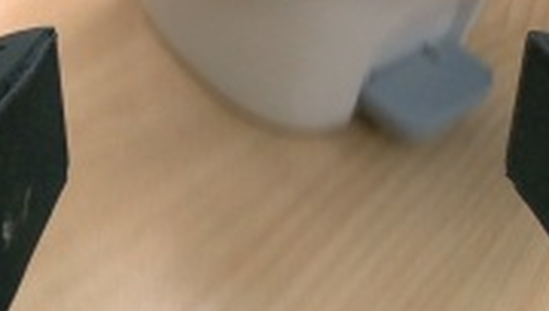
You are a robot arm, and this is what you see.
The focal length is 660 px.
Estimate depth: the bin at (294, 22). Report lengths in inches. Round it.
It's about 11 inches away.

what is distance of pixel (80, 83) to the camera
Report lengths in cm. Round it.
About 34 centimetres from the camera.

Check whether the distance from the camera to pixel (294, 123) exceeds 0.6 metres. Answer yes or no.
No

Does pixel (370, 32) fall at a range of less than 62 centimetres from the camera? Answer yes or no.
Yes

